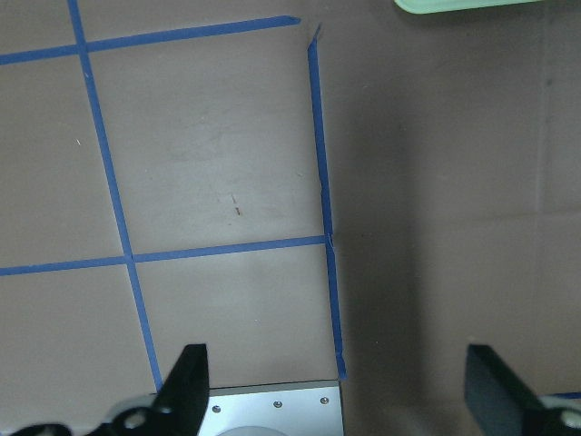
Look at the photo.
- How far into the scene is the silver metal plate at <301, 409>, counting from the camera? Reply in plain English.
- The depth is 552 millimetres.
